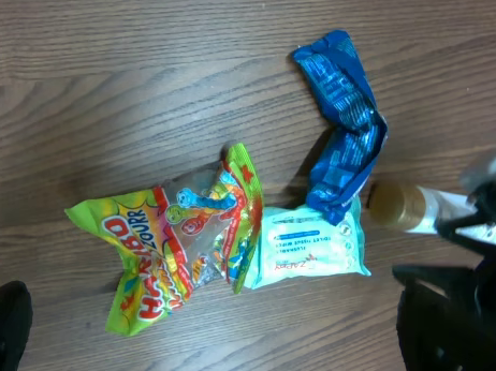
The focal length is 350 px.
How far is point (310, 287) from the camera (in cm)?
37.5
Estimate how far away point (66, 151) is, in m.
0.31
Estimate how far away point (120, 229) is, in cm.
28.5
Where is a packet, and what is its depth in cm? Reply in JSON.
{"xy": [305, 248], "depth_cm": 33.1}
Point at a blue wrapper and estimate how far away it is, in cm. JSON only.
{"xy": [329, 61], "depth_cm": 31.6}
